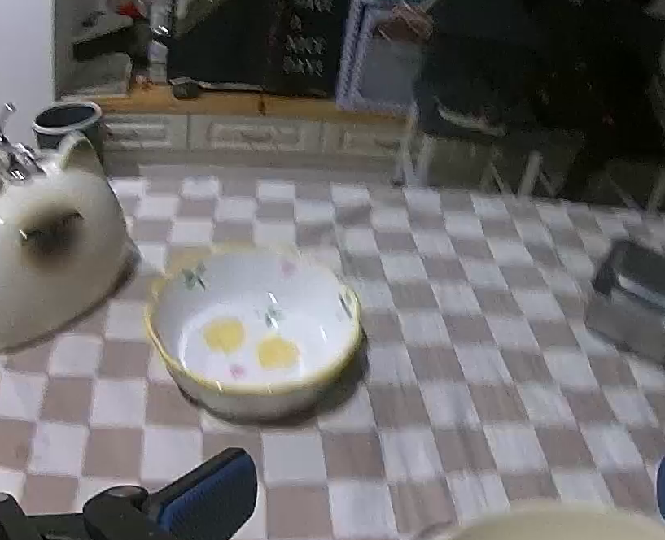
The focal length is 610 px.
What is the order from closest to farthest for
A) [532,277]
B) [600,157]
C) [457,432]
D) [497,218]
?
[457,432]
[532,277]
[497,218]
[600,157]

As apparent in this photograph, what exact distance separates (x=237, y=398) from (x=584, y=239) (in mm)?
435

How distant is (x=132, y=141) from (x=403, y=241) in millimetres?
1754

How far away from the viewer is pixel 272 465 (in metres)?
0.361

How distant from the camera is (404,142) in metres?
2.127

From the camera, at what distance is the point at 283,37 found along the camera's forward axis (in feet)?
6.508

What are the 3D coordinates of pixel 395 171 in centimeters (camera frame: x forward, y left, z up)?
(223.7, -22.9, 36.7)

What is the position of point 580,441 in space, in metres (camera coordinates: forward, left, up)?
(0.398, -0.175, -0.123)

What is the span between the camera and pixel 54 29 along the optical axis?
1.778 m

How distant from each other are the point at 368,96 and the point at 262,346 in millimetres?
1790

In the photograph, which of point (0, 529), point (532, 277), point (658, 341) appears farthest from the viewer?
point (532, 277)

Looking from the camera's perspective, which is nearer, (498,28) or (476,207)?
(476,207)

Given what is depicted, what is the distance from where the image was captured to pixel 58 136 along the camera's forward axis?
1.777 meters

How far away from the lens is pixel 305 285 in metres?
0.464

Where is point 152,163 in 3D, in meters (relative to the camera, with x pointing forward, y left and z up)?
(2.135, 0.665, 0.389)

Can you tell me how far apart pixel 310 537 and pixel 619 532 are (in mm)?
172

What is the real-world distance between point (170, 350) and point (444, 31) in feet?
5.641

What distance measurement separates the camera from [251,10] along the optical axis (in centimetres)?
192.4

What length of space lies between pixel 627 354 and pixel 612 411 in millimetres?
79

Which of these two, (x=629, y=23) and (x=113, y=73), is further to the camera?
(x=113, y=73)

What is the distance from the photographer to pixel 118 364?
0.411m

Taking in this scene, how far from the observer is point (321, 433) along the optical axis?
38.5 centimetres

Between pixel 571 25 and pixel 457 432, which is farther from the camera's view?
pixel 571 25
